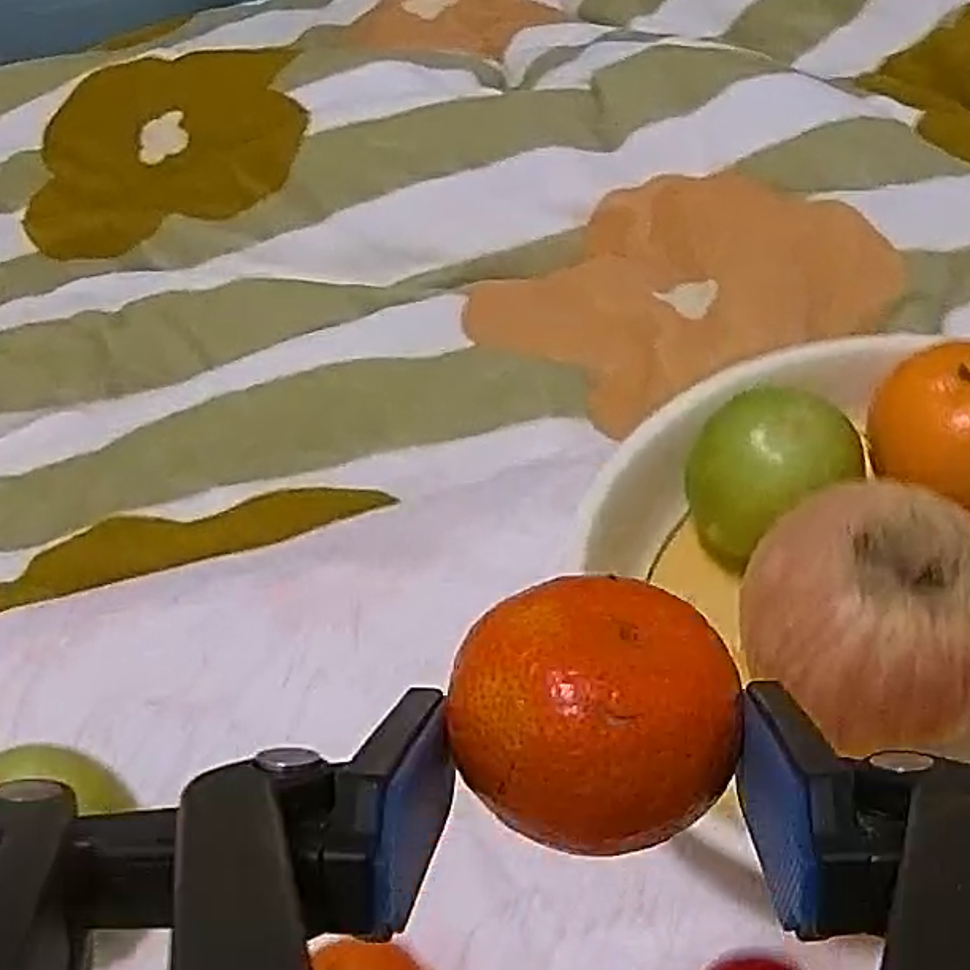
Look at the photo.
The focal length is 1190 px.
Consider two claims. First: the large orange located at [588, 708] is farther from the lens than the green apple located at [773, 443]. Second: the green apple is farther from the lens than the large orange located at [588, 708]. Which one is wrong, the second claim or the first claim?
The first claim.
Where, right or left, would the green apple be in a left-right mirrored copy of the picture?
Left.
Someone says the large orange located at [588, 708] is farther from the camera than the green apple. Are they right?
No.
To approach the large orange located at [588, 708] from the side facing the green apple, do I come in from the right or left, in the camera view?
Right.
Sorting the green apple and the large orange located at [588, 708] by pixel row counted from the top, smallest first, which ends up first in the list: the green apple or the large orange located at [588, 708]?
The green apple.
